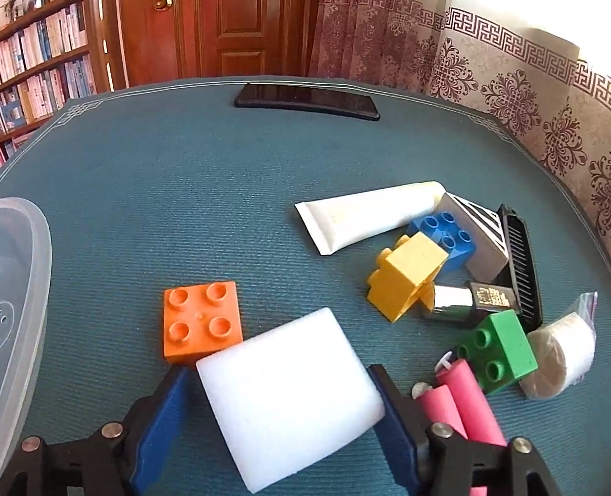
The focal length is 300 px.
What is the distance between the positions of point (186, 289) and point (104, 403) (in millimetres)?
64

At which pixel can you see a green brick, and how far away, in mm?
(499, 356), 104 mm

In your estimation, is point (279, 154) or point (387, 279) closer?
point (387, 279)

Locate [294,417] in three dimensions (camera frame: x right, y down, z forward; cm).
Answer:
(-0.2, 5.2, 8.2)

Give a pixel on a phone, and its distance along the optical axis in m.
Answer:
(307, 101), 0.320 m

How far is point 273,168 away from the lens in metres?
0.224

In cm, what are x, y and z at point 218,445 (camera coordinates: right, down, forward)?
(-3.2, 7.5, 9.4)

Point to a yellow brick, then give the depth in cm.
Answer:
(407, 275), 12.4 cm

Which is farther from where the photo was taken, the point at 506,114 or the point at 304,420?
the point at 506,114

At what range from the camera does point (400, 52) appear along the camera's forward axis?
61.1 cm

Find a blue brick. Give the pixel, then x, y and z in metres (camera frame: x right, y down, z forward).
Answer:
(447, 235), at (0.083, -0.010, 0.164)

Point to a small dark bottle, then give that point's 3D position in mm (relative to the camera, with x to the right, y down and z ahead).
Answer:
[474, 301], at (86, 24, 134)

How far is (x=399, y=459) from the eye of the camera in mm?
68

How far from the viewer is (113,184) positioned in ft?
0.657

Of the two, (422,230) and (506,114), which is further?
(506,114)

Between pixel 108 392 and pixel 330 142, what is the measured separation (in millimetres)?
252

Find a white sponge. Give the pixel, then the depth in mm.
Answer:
(290, 397), 86 mm

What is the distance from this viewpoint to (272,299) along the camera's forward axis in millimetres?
144

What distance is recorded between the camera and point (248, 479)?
0.228ft

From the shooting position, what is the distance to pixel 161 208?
0.183m

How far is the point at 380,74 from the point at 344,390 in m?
0.779

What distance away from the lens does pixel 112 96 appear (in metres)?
0.365
